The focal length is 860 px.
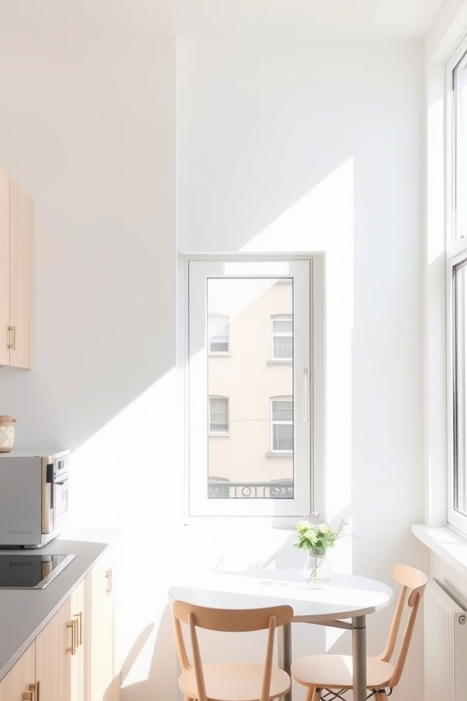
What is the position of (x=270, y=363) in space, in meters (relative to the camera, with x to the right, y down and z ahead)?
(0.17, 0.06, 3.91)

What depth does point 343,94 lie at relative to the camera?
386cm

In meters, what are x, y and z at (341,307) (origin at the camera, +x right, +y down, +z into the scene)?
(0.47, -0.19, 3.80)

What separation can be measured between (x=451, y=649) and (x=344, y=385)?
1.21 meters

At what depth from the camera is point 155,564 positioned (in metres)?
3.66

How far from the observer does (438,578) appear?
140 inches

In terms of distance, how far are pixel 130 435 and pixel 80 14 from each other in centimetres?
173

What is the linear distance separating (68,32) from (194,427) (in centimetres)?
178

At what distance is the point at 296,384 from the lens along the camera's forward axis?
12.8 ft

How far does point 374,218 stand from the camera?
12.6ft

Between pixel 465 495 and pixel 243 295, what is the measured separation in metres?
1.30

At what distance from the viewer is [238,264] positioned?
3.92 metres

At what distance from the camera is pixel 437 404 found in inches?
145

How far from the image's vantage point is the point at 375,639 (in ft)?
12.2

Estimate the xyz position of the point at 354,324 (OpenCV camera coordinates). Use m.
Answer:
(0.53, -0.11, 3.79)

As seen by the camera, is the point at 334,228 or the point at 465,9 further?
the point at 334,228

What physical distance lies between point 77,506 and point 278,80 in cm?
207

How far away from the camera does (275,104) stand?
3.86 meters

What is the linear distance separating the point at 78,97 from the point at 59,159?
0.28m
